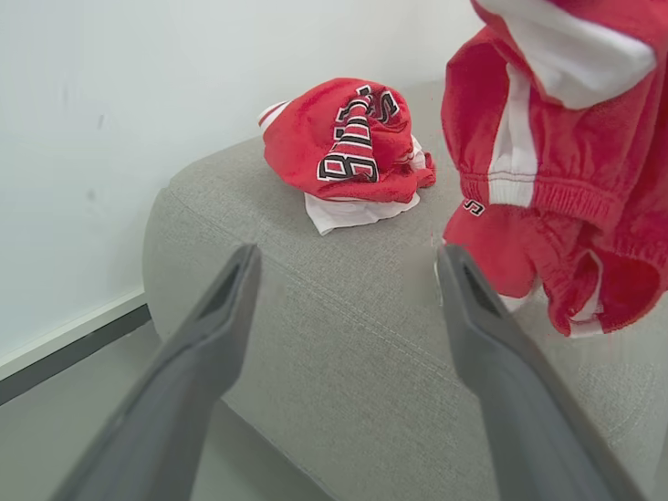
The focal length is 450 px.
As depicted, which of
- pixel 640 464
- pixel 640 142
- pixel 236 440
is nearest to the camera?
pixel 640 142

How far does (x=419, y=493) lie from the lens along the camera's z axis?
361 millimetres

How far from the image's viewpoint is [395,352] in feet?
1.18

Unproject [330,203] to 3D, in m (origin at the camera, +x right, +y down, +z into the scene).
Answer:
(-0.002, -0.046, 0.428)

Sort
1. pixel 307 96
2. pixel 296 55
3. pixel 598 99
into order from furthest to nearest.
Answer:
pixel 296 55 → pixel 307 96 → pixel 598 99

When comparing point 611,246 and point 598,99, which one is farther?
point 611,246

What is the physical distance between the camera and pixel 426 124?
25.24 inches

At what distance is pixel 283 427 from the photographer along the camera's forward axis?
1.490 ft

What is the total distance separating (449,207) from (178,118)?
416mm

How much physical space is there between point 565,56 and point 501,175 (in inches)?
2.95

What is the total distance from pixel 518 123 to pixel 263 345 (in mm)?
311

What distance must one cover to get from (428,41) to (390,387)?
971 millimetres

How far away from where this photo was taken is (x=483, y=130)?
22.4 cm

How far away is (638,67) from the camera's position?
0.491 feet

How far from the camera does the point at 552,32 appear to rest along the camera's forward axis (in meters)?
0.15

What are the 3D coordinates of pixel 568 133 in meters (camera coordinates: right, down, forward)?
(0.109, -0.054, 0.196)

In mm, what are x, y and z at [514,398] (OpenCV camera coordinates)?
(30, 25, 73)

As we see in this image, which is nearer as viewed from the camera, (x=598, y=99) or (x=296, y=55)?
(x=598, y=99)

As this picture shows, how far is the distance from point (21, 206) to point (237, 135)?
0.33m

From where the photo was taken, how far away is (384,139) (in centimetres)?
40.2

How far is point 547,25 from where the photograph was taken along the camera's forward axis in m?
0.15

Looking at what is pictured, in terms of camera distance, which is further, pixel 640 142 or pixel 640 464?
pixel 640 464

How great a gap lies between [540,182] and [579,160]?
20 mm
